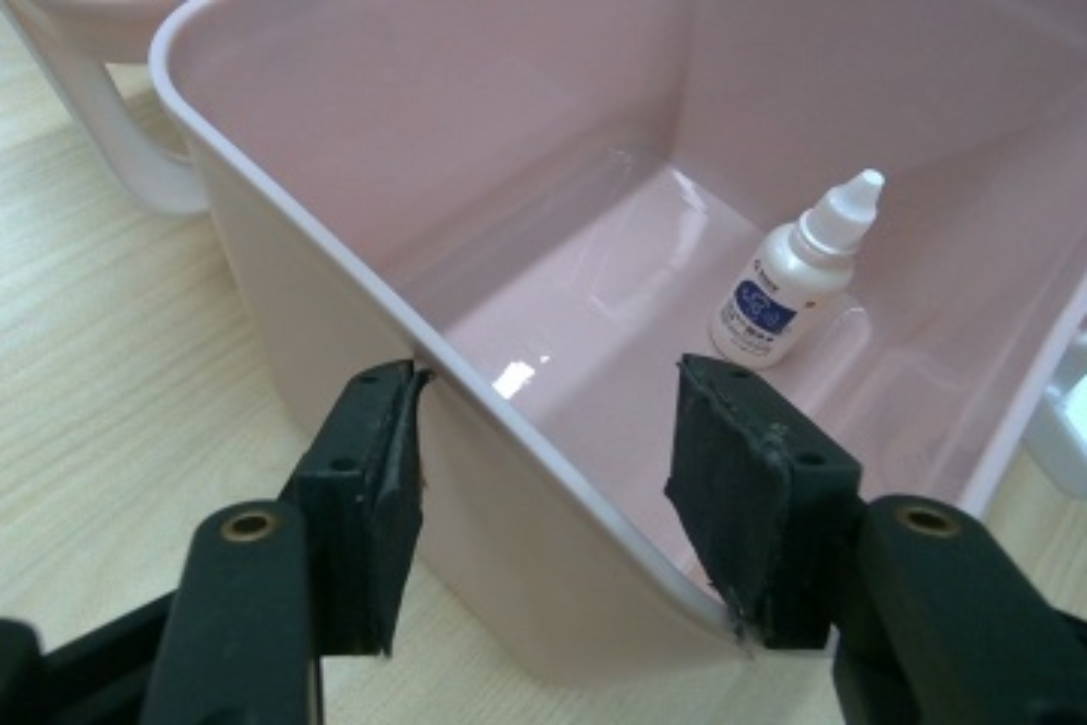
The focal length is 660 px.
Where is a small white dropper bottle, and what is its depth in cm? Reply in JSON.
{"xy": [792, 279], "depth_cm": 21.0}
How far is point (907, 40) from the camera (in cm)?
21.2
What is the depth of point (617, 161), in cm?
29.6
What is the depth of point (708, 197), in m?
0.294
